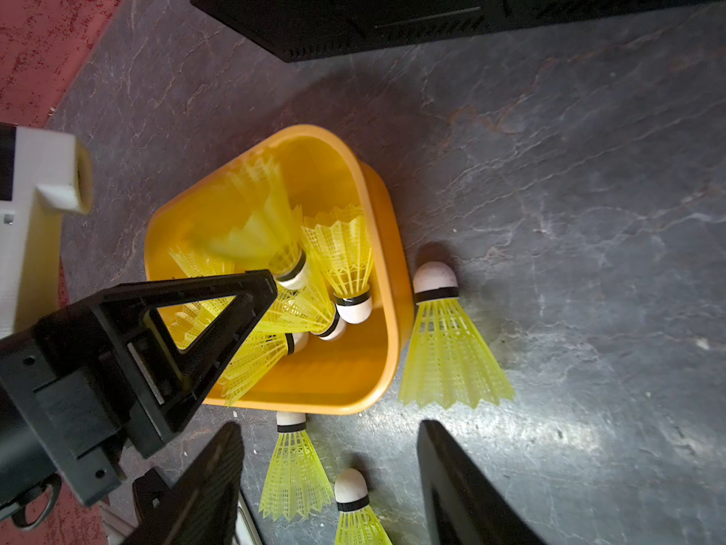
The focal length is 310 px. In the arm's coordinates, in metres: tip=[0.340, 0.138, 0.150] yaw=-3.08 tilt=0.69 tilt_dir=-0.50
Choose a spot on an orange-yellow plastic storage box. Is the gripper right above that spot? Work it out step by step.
Orange-yellow plastic storage box: pixel (332, 379)
Where the gripper would land: (428, 346)
Gap right in the picture ~ -0.065 m
Gap up in the picture ~ -0.037 m
Picture right, in the arm's axes = (cos(yaw), sin(yaw)) = (cos(-3.08), sin(-3.08)) = (-0.998, -0.062)
Picture up, in the arm's axes = (-sin(yaw), cos(yaw)) = (0.062, -0.998)
Move = gap right * picture right + gap up * picture up = -0.065 * (-0.998, -0.062) + (-0.037) * (0.062, -0.998) = (0.063, 0.041) m
New position = tip + move = (0.340, 0.138) + (0.063, 0.041) = (0.403, 0.179) m
Length of the move = sqrt(0.063**2 + 0.041**2) = 0.075 m
Lined up (within 0.02 m)? 0.075 >= 0.02, so no
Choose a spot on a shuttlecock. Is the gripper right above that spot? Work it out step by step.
Shuttlecock: pixel (453, 371)
Where the gripper would land: (428, 346)
Gap right in the picture ~ 0.016 m
Gap up in the picture ~ -0.008 m
Picture right, in the arm's axes = (cos(yaw), sin(yaw)) = (cos(-3.08), sin(-3.08)) = (-0.998, -0.062)
Picture up, in the arm's axes = (-sin(yaw), cos(yaw)) = (0.062, -0.998)
Move = gap right * picture right + gap up * picture up = 0.016 * (-0.998, -0.062) + (-0.008) * (0.062, -0.998) = (-0.016, 0.007) m
New position = tip + move = (0.340, 0.138) + (-0.016, 0.007) = (0.324, 0.145) m
Length of the move = sqrt((-0.016)**2 + 0.007**2) = 0.017 m
Lined up (within 0.02 m)? 0.017 < 0.02, so yes
